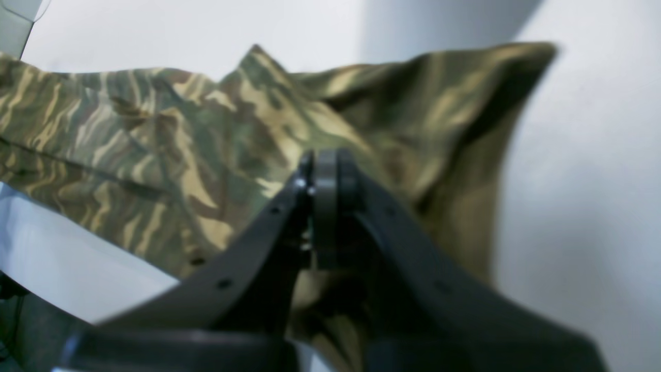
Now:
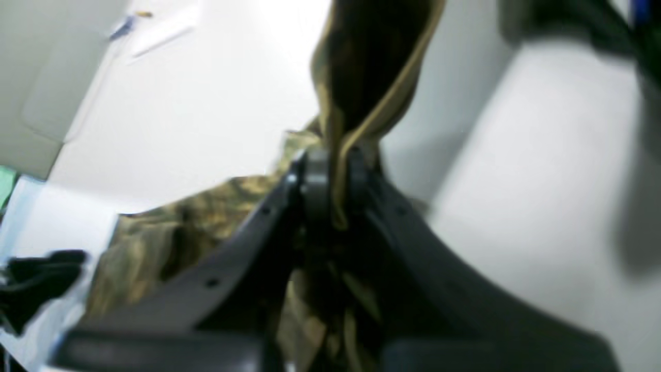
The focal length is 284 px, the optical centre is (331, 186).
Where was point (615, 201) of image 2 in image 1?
out of view
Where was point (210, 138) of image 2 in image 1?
out of view
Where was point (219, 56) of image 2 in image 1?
out of view
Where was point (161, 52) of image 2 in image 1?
out of view
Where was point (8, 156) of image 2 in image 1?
out of view
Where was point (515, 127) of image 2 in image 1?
out of view
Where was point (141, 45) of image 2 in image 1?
out of view
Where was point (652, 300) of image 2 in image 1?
out of view
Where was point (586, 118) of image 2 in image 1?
out of view
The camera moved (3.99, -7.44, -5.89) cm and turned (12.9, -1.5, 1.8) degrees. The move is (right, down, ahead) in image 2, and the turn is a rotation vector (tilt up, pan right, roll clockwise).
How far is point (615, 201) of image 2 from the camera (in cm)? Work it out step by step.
Same point in image 1: out of view, so can't triangulate
Estimated depth ≈ 18.3 cm
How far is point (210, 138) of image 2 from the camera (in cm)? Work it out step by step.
Same point in image 1: out of view, so can't triangulate
Estimated depth ≈ 39.2 cm
